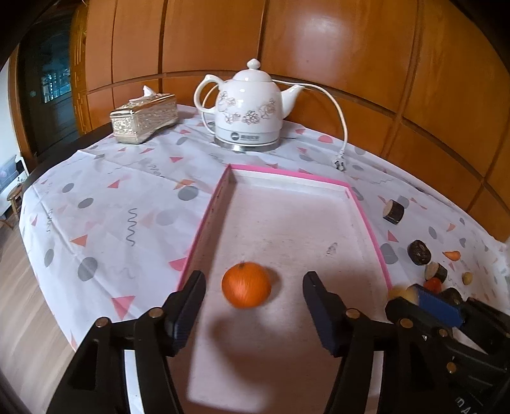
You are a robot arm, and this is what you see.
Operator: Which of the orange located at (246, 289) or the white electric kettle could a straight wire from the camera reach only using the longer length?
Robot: the white electric kettle
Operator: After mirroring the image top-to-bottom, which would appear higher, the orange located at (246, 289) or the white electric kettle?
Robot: the orange
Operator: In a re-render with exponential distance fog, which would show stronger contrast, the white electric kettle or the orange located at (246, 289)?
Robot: the orange
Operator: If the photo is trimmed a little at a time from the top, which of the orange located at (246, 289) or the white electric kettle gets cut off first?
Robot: the white electric kettle
